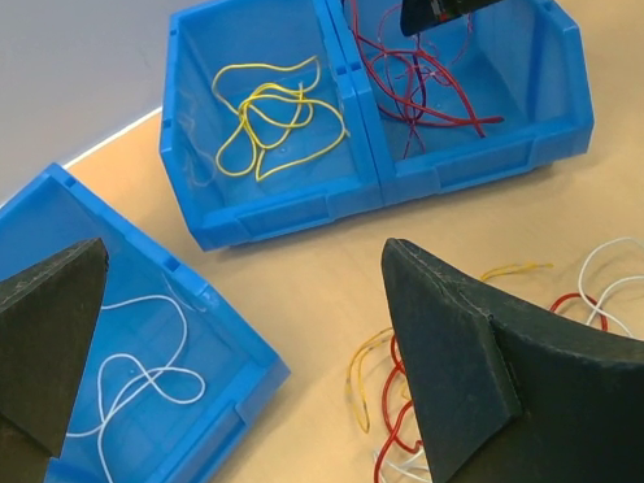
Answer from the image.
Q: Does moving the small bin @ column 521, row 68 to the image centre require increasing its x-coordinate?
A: no
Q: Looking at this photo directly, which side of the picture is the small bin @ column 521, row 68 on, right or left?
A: right
